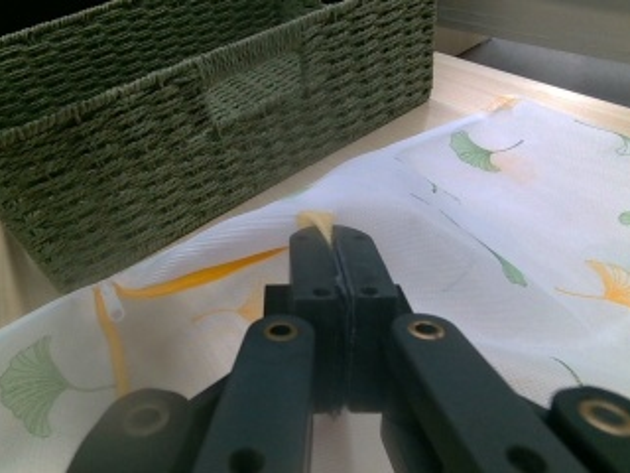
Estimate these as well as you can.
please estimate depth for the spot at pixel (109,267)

Roughly 12.0 in.

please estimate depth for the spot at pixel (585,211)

Roughly 11.7 in.

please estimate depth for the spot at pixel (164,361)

Roughly 8.9 in.

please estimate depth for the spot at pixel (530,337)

Roughly 9.2 in.

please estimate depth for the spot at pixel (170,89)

Roughly 10.7 in.

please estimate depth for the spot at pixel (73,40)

Roughly 16.9 in.

